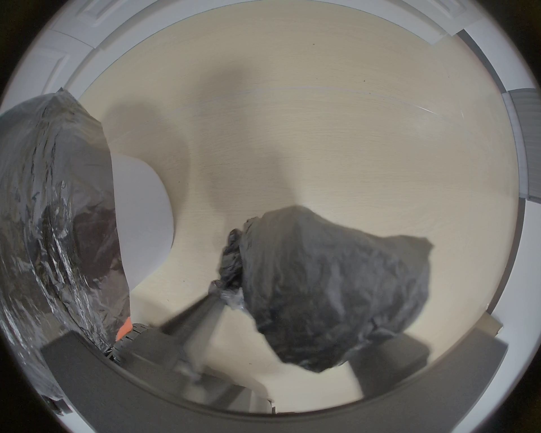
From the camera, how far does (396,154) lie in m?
0.155

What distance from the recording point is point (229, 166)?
0.166 meters

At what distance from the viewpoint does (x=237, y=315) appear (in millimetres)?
206

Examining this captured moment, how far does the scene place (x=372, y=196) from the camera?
0.167 meters

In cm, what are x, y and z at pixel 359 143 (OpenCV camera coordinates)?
(11.2, -9.3, 15.5)

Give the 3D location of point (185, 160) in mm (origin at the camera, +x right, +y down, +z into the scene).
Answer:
(-111, -74, 167)

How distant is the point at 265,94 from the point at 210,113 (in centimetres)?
7.4

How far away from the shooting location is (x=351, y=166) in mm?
161

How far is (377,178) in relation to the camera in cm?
16.2

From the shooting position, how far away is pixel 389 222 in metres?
0.173

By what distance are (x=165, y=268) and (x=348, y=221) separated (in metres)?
0.283

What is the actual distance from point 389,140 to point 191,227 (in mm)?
296

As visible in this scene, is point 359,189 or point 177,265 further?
point 177,265

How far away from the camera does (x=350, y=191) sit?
0.547 ft

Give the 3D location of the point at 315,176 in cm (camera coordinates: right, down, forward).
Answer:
(5.3, -4.8, 16.5)

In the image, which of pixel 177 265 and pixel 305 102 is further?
pixel 177 265

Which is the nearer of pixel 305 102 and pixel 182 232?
pixel 305 102

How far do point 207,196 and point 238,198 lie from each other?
4.2cm

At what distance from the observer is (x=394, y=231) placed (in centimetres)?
17.5

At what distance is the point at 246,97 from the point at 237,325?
338 millimetres

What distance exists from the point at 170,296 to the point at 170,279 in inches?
1.60
